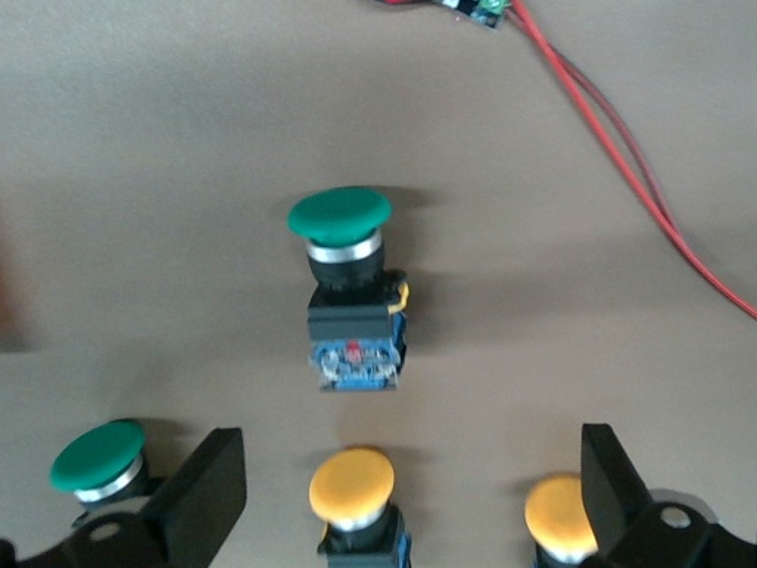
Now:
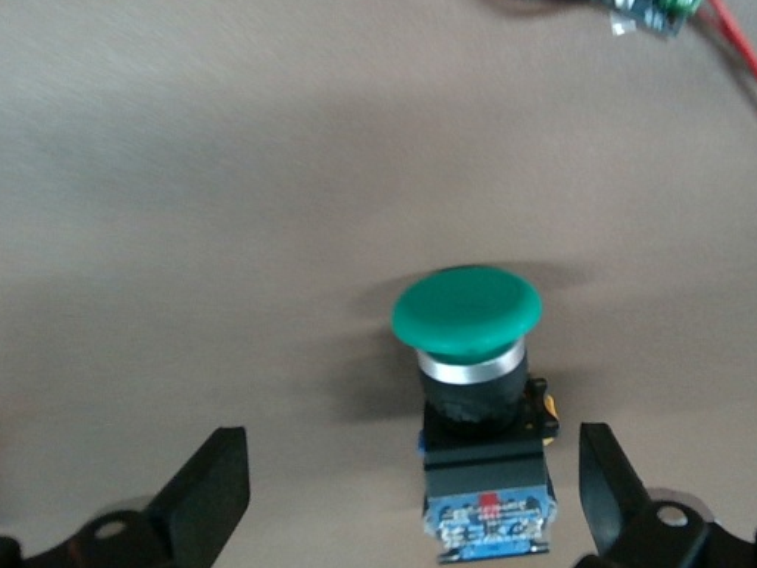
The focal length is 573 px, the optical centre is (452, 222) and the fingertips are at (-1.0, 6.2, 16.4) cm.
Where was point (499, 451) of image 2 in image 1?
[358, 312]
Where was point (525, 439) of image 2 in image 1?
[376, 305]
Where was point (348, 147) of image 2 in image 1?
[267, 97]
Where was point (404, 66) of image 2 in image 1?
[306, 42]
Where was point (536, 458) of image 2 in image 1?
[384, 319]
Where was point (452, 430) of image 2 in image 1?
[328, 297]
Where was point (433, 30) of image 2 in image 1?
[326, 18]
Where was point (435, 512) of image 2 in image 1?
[316, 353]
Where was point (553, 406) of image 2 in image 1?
[406, 292]
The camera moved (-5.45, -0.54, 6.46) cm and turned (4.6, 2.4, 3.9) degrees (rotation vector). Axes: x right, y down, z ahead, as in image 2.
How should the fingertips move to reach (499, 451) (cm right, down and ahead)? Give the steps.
Same point in image 1: (358, 312)
Lens distortion: small
Corrected for the turn = (358, 312) rotated by (-4.6, -2.4, -3.9) degrees = (340, 368)
Parallax in x = 340 − 499 = -159 px
Pixels from centre = 340 − 452 = -112 px
Depth = (focal length × move right − pixels from centre × move ahead) ÷ parallax = (573 × (-5.45) − (-112) × 6.46) ÷ (-159) = (-3122.85 − (-723.52)) ÷ (-159) = -2399.33 ÷ (-159) = 15.1 cm
Right of the camera = (x − centre x) × depth ÷ focal length = (499 − 452) × 15.1 ÷ 573 = 1.2 cm
Down from the camera = (y − centre y) × depth ÷ focal length = (451 − 222) × 15.1 ÷ 573 = 6.0 cm
From the fingertips = (right, down, depth) − fingertips = (1.2, 6.0, 15.1) − (-1.0, 6.2, 16.4) = (2.2, -0.2, -1.3) cm
Would the fingertips close on that exact spot? maybe
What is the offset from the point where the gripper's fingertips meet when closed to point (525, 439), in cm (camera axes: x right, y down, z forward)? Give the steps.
Same point in image 1: (376, 305)
Lens distortion: small
Corrected for the turn = (376, 305) rotated by (-4.6, -2.4, -3.9) degrees = (358, 359)
Parallax in x = 358 − 525 = -167 px
Pixels from centre = 358 − 452 = -94 px
Depth = (focal length × move right − pixels from centre × move ahead) ÷ parallax = (573 × (-5.45) − (-94) × 6.46) ÷ (-167) = (-3122.85 − (-607.24)) ÷ (-167) = -2515.61 ÷ (-167) = 15.1 cm
Right of the camera = (x − centre x) × depth ÷ focal length = (525 − 452) × 15.1 ÷ 573 = 1.9 cm
Down from the camera = (y − centre y) × depth ÷ focal length = (439 − 222) × 15.1 ÷ 573 = 5.7 cm
From the fingertips = (right, down, depth) − fingertips = (1.9, 5.7, 15.1) − (-1.0, 6.2, 16.4) = (2.9, -0.5, -1.3) cm
Would the fingertips close on that exact spot? maybe
